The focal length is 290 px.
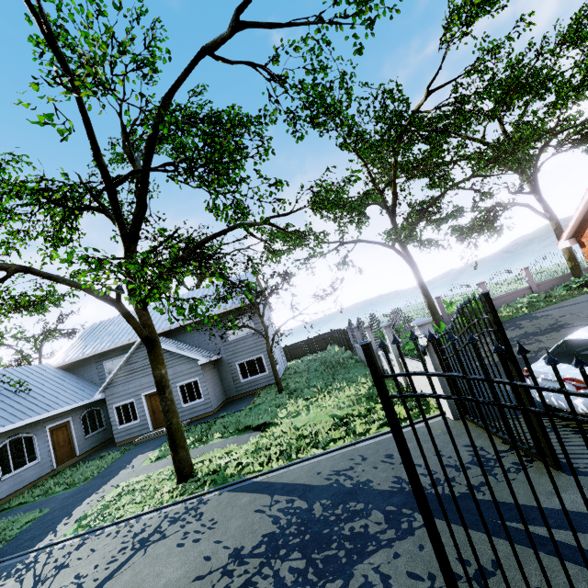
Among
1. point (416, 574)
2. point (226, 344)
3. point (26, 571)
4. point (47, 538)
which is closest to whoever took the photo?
point (416, 574)

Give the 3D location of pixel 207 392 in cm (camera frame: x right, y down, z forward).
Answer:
(-515, 586, 1745)

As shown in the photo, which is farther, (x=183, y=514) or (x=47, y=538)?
(x=47, y=538)

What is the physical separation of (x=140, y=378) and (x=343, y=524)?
16309 millimetres

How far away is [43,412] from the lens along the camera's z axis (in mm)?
15430

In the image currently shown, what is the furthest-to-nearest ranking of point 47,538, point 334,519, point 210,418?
point 210,418, point 47,538, point 334,519

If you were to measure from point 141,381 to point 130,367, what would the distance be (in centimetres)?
113

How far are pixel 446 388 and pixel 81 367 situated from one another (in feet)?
77.0

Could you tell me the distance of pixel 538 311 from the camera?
17.1 metres

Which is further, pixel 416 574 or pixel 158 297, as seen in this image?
pixel 158 297

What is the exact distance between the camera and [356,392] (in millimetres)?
11758

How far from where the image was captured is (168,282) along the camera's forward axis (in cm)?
689

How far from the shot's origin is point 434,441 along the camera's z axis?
3018 millimetres

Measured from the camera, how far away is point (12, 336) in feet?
48.7

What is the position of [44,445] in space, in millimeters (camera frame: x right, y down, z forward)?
(-13045, 7904, 15375)

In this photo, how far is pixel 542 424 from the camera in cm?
456

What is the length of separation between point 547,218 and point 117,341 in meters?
31.3

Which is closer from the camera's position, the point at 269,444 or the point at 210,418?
the point at 269,444

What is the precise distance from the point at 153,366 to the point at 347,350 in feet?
57.9

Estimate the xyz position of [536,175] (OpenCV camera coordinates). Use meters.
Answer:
(15.86, -7.74, 19.27)

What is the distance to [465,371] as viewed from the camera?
2842 millimetres

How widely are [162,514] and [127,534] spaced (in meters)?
0.80

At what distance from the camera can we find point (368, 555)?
417cm
